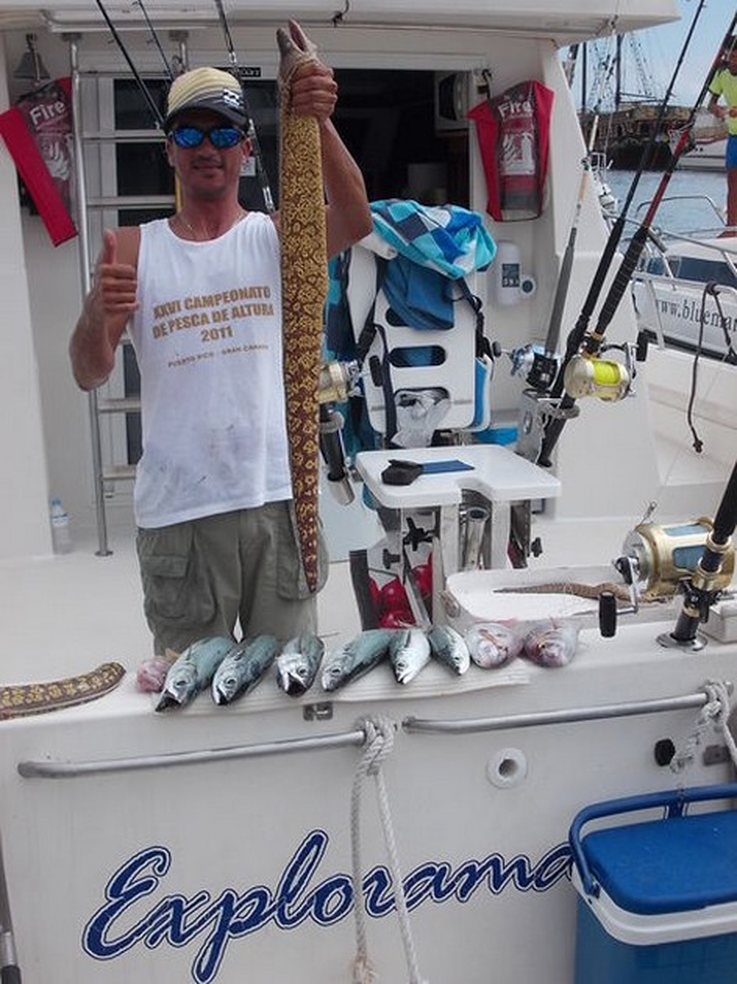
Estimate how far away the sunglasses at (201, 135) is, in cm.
287.0
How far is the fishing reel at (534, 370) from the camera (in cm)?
400.0
